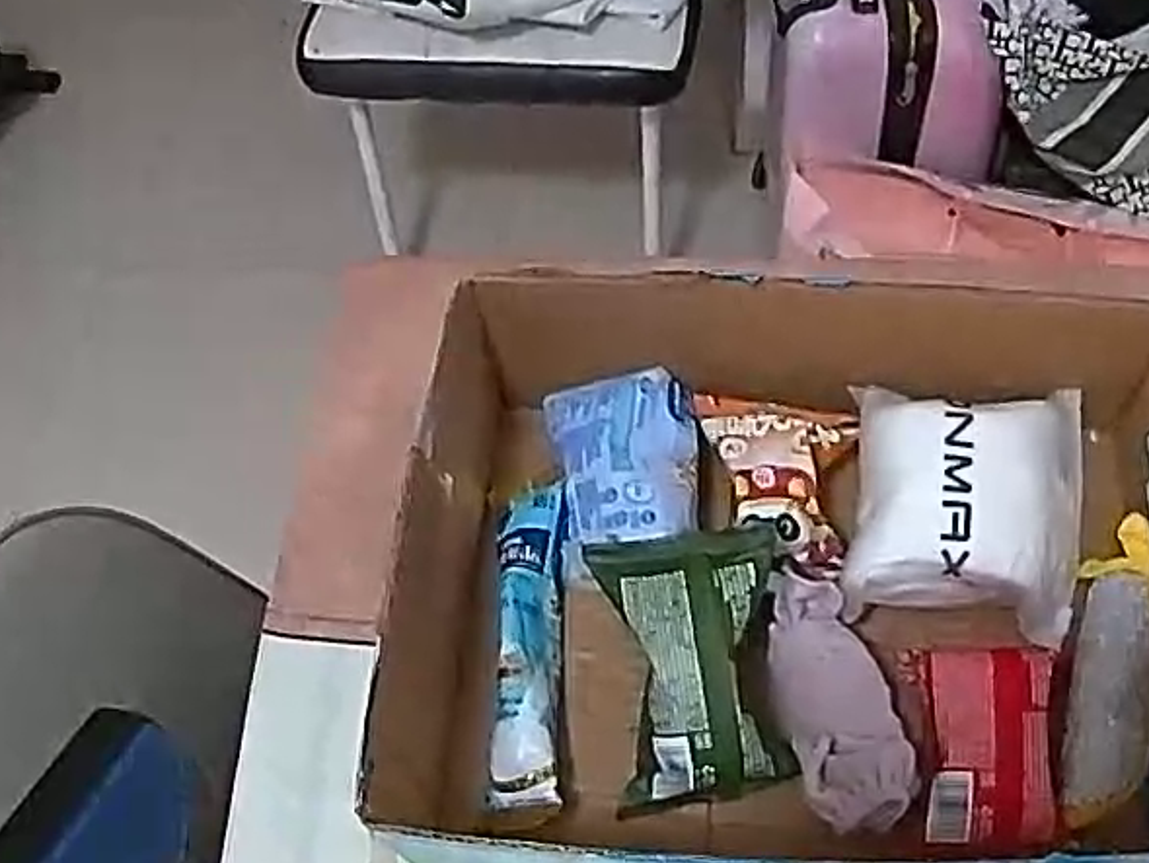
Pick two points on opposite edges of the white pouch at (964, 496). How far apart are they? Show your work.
Real size ≈ 9.1 cm
Opposite edges: (955, 607), (972, 403)
Apparent size = sqrt((972 - 955)^2 + (607 - 403)^2) = 205 px
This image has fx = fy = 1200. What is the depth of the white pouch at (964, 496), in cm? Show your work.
Distance from the camera = focal length * real size / apparent size = 1200 * 9.1 / 205 = 53.3 cm
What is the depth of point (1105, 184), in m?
1.159
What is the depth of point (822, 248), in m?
1.156
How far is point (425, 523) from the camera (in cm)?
48.6
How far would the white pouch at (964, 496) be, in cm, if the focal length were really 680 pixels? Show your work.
Distance from the camera = focal length * real size / apparent size = 680 * 9.1 / 205 = 30.2 cm
